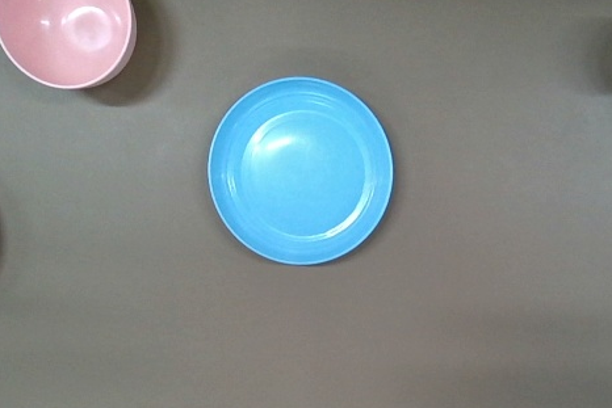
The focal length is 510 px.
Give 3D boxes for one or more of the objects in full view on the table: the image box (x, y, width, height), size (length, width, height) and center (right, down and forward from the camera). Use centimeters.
1. blue plate: [209, 77, 184, 188], [19.5, 19.5, 1.7], [-0.5, -3.4, 57.6] cm

